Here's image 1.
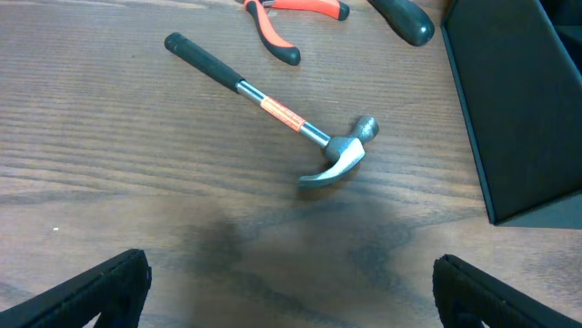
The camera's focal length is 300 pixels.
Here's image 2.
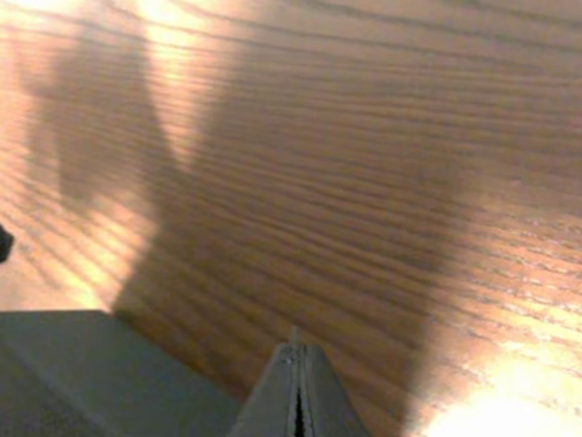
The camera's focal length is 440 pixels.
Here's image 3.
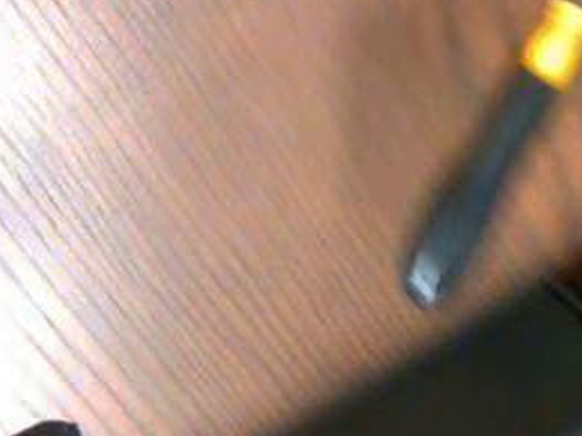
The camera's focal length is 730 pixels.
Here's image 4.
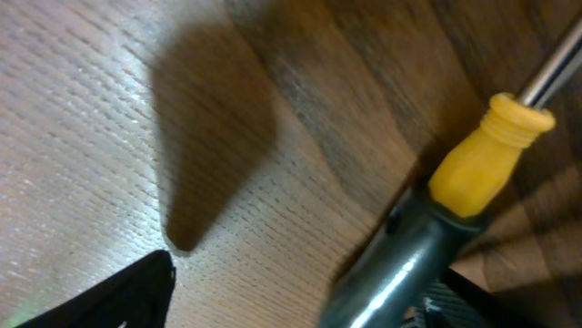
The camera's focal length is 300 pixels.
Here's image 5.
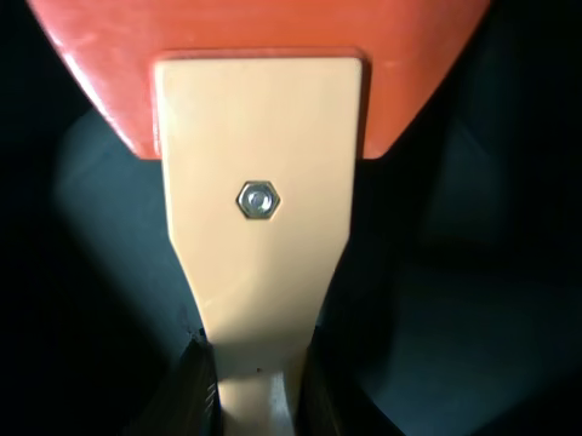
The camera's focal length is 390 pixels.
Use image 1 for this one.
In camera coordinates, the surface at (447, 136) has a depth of 20.4 centimeters.
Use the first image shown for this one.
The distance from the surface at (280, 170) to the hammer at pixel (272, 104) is 4.7 centimeters.
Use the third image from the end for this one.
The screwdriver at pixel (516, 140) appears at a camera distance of 21.0 centimeters.
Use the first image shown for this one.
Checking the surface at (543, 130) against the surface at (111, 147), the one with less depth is the surface at (543, 130).
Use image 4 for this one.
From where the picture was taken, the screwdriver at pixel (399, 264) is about 6.9 centimeters away.
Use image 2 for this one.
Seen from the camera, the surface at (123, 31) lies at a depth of 34.4 centimeters.
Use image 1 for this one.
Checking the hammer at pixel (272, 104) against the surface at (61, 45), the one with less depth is the hammer at pixel (272, 104).
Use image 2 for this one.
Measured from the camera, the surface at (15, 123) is 39.4 centimeters away.
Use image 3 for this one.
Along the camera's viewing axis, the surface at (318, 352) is 23.7 centimeters out.
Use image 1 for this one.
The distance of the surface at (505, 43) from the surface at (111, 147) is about 25.7 centimeters.
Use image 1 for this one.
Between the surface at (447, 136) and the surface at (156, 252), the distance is 20.3 centimeters.
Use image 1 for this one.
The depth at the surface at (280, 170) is 19.4 centimeters.
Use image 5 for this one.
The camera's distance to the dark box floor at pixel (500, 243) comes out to 15.1 centimeters.
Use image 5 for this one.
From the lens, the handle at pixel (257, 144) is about 6.2 centimeters away.
